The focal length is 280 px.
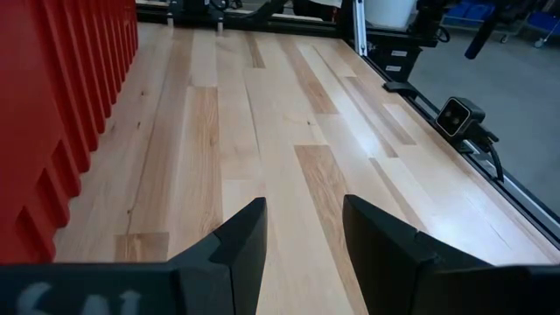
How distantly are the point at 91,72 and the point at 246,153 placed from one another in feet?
0.56

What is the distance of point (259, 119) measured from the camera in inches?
15.40

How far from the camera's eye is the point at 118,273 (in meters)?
0.03

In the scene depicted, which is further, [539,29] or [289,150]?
[539,29]

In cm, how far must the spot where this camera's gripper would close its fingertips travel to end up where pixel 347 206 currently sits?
1.7

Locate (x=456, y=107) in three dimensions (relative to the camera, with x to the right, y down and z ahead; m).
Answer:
(0.244, -0.075, 0.394)

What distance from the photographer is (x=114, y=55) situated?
34.9 cm

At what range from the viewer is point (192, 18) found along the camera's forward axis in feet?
2.11

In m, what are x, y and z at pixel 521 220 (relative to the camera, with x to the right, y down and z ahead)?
(0.264, 0.067, 0.309)

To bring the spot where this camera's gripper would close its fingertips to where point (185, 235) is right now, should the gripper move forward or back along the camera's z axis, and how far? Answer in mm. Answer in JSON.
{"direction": "forward", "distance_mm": 127}

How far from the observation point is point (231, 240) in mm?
70

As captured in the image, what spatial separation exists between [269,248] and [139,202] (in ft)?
0.41

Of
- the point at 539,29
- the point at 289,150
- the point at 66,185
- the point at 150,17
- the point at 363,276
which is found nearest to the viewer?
the point at 363,276

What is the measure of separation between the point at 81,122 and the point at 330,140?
27.6cm

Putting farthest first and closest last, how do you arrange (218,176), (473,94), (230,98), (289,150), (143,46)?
(473,94) > (143,46) > (230,98) > (289,150) > (218,176)

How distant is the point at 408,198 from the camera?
31.2 cm

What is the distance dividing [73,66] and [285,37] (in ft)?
1.80

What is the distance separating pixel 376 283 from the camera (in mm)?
77

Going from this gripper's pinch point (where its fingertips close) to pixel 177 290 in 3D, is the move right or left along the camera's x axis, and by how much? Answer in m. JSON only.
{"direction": "left", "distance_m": 0.023}

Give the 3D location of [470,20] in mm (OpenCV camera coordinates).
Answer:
(3209, -2385, 4771)

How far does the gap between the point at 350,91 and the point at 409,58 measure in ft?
1.43

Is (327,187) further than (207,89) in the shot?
No

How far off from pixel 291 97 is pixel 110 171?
27.8cm

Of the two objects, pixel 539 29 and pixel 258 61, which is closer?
pixel 258 61

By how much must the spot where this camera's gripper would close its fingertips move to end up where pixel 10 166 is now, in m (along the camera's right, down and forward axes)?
(-0.154, -0.016, 0.039)

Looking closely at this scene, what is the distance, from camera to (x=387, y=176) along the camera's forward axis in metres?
0.34

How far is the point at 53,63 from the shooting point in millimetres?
193
